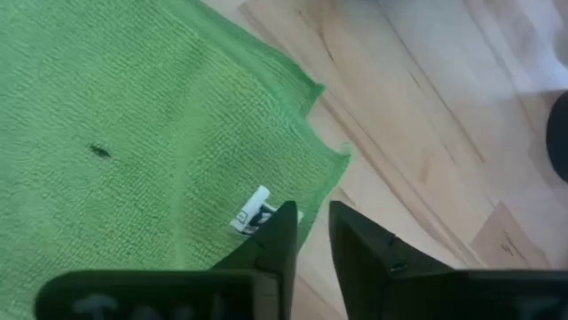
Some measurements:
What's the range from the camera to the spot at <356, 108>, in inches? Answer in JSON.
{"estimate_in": 6.8}

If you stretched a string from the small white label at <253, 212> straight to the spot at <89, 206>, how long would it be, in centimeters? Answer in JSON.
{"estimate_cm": 7.6}

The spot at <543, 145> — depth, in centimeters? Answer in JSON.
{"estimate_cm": 22.7}

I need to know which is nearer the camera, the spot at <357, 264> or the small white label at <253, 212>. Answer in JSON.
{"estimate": "spot at <357, 264>"}

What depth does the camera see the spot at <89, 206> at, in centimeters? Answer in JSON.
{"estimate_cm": 13.0}

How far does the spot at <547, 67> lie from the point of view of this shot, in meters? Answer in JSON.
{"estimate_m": 0.228}

